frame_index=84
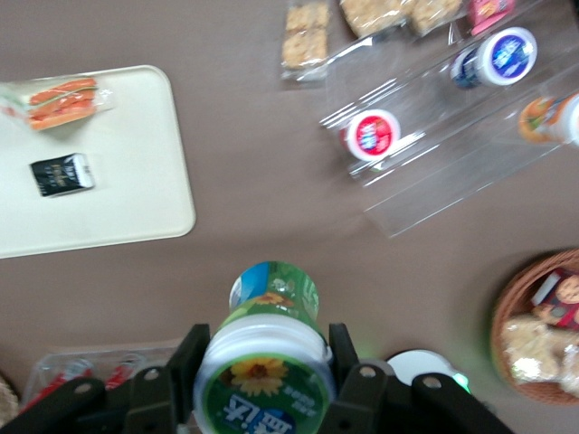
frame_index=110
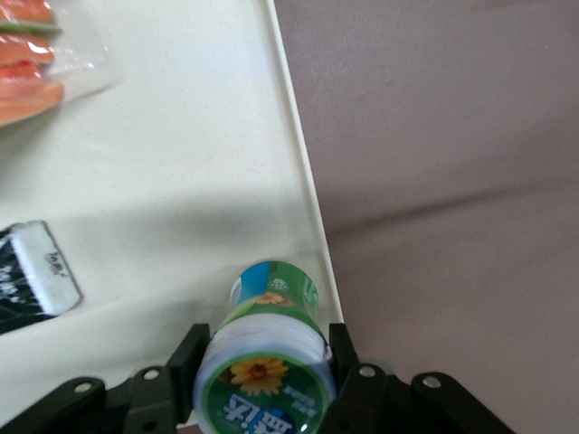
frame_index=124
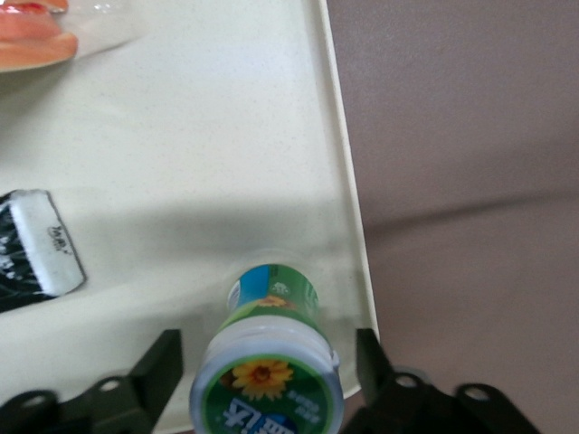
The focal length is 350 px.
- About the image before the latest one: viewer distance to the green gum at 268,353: 12.1 cm
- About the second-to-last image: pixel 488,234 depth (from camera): 22.4 cm
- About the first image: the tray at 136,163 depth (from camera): 55.5 cm
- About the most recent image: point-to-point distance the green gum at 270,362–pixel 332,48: 14.9 cm
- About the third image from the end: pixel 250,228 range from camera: 58.6 cm
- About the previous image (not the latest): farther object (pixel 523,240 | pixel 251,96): pixel 523,240
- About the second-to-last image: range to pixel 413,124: 20.6 cm
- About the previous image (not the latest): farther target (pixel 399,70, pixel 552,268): pixel 552,268
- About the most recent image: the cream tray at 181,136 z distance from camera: 18.1 cm
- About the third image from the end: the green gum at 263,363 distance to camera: 12.0 cm
